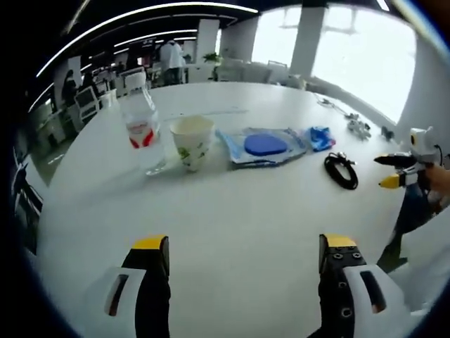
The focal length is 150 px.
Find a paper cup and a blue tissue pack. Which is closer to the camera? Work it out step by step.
Paper cup: at (200, 126), depth ≈ 24.7 cm
Blue tissue pack: at (275, 147), depth ≈ 32.9 cm
Depths: 24.7 < 32.9
Answer: paper cup
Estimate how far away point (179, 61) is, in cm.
187.1
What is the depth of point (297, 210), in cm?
22.5
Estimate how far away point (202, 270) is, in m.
0.148
